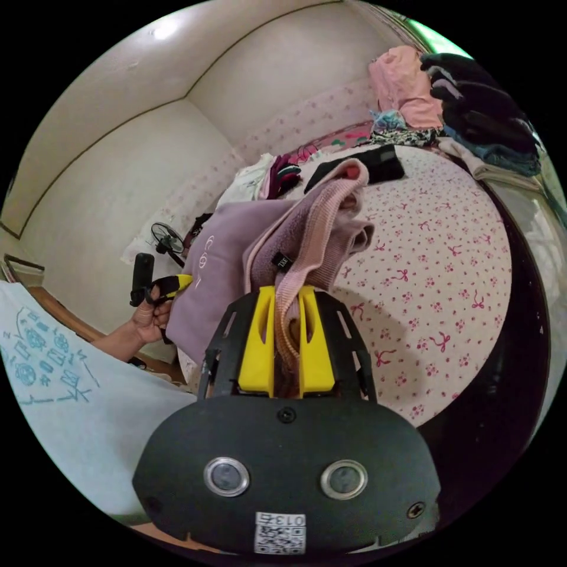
Is the spot at (396, 265) or is the spot at (143, 215) the farther one from the camera?
spot at (143, 215)

What's the camera depth reading for the spot at (403, 234) in m? Round it.
0.3

Please report the distance between the lens and the spot at (400, 345). Measure in m. Round it.
0.2

What distance separates the spot at (264, 138) from the camera in m? Round it.
2.1

